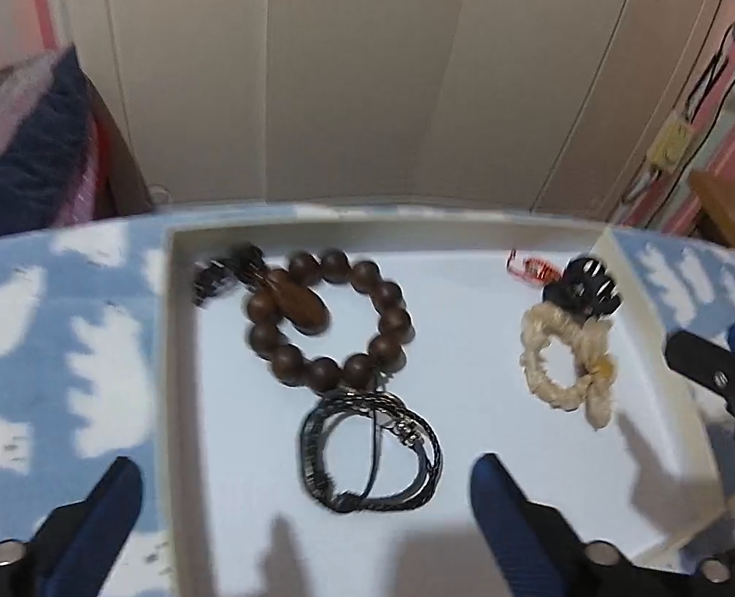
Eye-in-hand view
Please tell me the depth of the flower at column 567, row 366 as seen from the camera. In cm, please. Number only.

28.3

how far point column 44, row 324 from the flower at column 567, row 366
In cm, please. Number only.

33.7

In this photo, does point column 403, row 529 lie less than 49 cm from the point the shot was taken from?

yes

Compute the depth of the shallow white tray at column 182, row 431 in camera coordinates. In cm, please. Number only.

20.7

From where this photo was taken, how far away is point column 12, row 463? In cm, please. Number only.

17.0

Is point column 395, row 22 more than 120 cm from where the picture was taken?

no

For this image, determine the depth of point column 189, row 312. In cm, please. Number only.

24.8

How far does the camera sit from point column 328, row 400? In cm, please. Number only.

22.6

